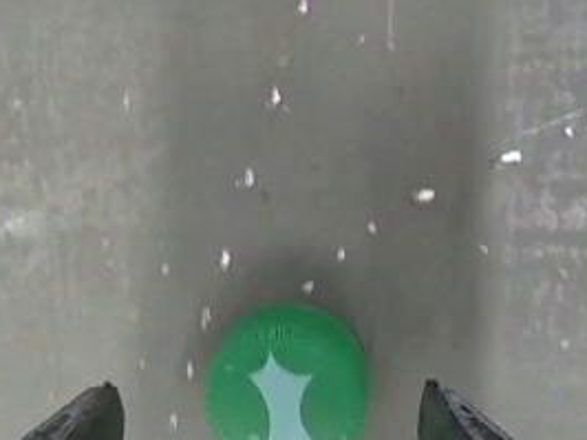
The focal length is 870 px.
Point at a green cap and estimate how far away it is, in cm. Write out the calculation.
Location: (285, 385)
Edge pixels: (208, 389), (365, 389)
Apparent size = 365 - 208 = 157 px
Physical size: about 2.8 cm
Distance from the camera = focal length * physical size / apparent size = 870 * 2.8 / 157 = 15.5 cm
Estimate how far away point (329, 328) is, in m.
0.15
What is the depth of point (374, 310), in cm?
15.7
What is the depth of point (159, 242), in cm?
15.8
